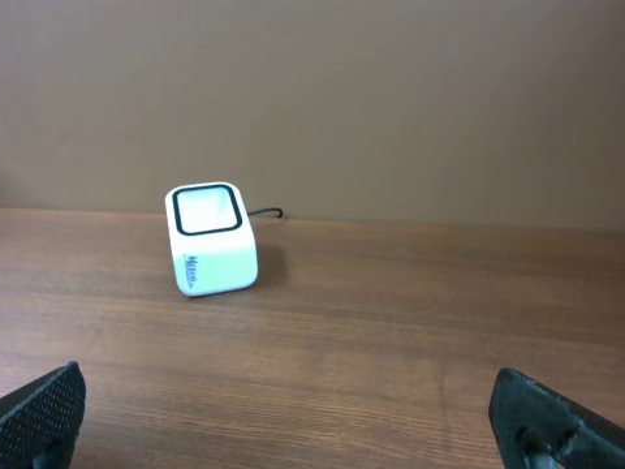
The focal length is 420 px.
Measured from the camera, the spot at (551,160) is 57 cm away.
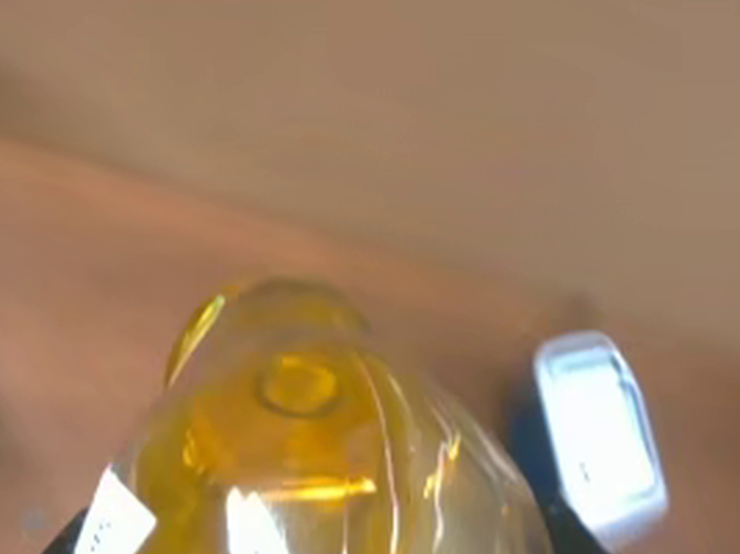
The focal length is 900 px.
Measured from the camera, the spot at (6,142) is 66 cm away.
